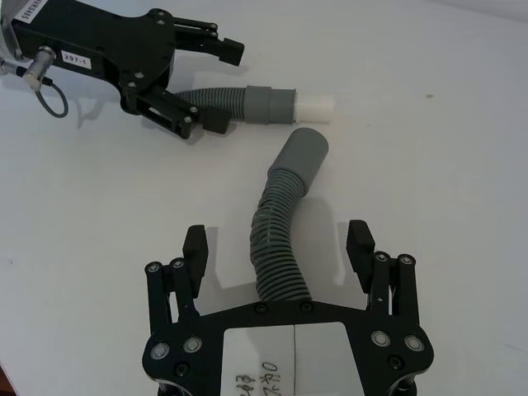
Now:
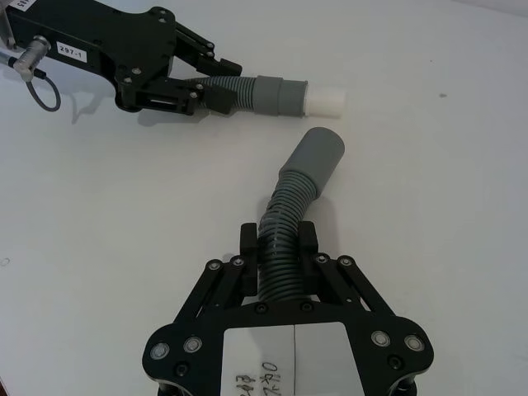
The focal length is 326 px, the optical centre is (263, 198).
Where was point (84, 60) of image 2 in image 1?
[88, 67]
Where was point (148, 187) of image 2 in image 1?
[149, 188]
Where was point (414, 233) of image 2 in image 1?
[400, 228]
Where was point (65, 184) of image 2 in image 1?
[71, 186]
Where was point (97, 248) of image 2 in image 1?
[102, 247]
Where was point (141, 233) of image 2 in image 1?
[143, 231]
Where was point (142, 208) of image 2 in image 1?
[144, 208]
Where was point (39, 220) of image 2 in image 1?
[46, 221]
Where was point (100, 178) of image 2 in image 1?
[104, 180]
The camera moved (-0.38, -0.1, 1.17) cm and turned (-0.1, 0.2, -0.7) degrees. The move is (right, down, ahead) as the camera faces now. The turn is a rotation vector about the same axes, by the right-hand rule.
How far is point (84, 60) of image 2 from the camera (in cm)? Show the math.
Match in image 1: (88, 67)
Lens distortion: small
Without the rotation = (88, 67) rotated by (0.1, -0.2, 0.7) degrees = (88, 64)
Shift in x = 88 - 84 = 4 px, too small to triangulate
Depth by eye: about 18.7 cm
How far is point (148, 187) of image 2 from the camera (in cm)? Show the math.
Match in image 1: (149, 188)
Lens distortion: small
Without the rotation = (149, 188) rotated by (0.1, -0.2, 0.7) degrees = (148, 186)
Shift in y = 186 - 187 = -1 px, too small to triangulate
Depth by eye: about 23.1 cm
